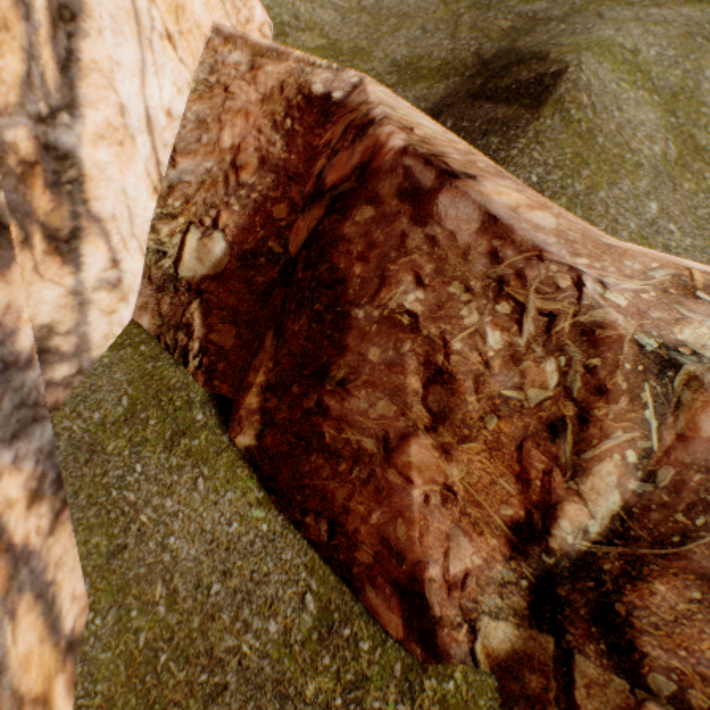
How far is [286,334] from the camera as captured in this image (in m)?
5.05

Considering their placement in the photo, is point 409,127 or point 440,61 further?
point 440,61

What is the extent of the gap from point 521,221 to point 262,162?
3.98m

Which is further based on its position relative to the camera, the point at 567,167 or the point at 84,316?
the point at 567,167

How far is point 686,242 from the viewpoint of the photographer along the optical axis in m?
6.20

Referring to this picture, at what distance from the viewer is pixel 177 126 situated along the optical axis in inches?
292

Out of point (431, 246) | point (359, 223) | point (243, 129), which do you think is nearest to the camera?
point (431, 246)

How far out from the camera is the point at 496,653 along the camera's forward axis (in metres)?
3.76

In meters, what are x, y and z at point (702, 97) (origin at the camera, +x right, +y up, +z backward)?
(4.95, 3.73, -7.49)

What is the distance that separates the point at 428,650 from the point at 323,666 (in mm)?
770

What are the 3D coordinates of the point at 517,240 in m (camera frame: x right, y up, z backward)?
(1.35, 0.99, -4.39)

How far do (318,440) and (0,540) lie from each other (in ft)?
8.13

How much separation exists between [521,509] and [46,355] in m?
5.02

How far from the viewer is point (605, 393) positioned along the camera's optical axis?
400 cm

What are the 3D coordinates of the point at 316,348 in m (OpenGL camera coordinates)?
(-0.38, 0.08, -4.83)

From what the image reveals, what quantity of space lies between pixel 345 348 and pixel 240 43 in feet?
21.6

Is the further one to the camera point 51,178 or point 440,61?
point 440,61

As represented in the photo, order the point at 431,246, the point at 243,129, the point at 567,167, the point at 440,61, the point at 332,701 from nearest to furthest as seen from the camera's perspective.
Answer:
the point at 332,701 < the point at 431,246 < the point at 567,167 < the point at 243,129 < the point at 440,61

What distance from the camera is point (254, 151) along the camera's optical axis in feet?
23.1

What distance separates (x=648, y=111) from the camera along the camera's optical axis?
7.12 metres

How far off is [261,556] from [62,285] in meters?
3.76

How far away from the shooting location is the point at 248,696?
3.84 metres

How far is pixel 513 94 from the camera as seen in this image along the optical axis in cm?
731
